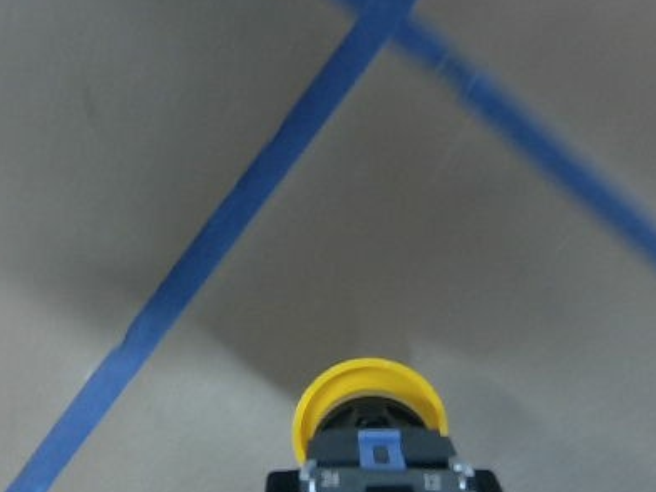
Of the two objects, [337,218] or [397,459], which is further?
[337,218]

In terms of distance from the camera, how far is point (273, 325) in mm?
234

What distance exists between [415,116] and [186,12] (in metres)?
0.072

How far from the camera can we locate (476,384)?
0.790 ft

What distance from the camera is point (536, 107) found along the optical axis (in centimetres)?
23.0

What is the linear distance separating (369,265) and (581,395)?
3.11 inches

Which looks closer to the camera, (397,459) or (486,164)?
(397,459)

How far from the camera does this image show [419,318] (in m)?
0.237

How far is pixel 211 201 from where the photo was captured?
227 mm

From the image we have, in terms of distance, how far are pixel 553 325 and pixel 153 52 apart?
0.474ft

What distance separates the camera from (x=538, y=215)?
0.235 m

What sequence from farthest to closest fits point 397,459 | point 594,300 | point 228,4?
1. point 594,300
2. point 228,4
3. point 397,459

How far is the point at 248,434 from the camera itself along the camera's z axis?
23.8 cm

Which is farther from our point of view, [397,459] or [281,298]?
[281,298]

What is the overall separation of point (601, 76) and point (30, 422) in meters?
0.199

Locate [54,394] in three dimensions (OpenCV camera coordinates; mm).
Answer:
(-82, 44, 232)

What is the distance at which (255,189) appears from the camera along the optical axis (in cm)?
22.8

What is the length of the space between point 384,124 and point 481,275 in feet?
0.178

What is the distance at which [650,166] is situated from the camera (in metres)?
0.235

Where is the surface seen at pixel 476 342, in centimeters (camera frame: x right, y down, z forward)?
(4.5, 3.0, 23.9)

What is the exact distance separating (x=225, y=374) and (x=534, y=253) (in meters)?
0.101

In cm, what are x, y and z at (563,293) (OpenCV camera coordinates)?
(7.2, 1.5, 23.9)

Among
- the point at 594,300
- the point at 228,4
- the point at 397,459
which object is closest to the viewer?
the point at 397,459
